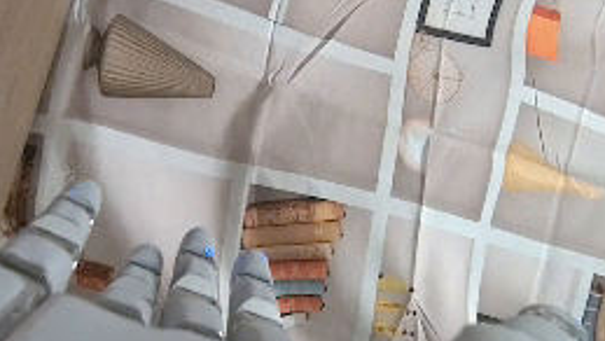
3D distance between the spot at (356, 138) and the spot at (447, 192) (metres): 0.12
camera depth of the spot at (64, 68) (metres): 0.49
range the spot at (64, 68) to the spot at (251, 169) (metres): 0.21
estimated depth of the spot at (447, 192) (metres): 0.60
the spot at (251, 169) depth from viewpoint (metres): 0.56
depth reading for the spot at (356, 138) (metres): 0.58
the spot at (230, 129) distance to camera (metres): 0.56
